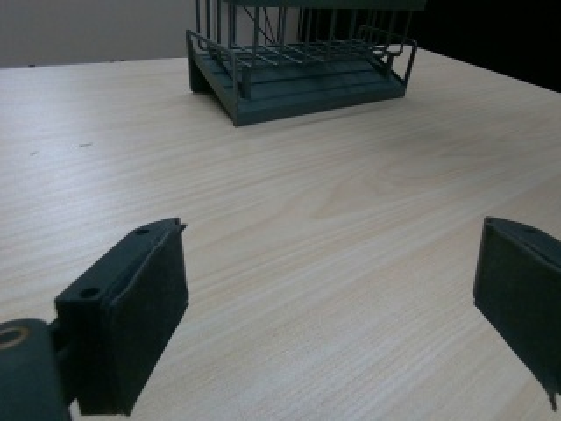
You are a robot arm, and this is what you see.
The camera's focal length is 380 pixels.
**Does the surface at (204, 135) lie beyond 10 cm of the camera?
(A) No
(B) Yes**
B

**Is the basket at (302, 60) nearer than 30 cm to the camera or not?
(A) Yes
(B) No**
B

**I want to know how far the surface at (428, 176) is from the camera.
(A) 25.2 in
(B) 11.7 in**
B

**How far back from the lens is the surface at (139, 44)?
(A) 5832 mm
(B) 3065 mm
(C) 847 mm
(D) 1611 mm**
D

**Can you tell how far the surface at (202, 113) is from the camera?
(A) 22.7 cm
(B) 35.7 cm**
B

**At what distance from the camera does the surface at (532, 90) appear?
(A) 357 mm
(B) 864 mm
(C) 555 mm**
C

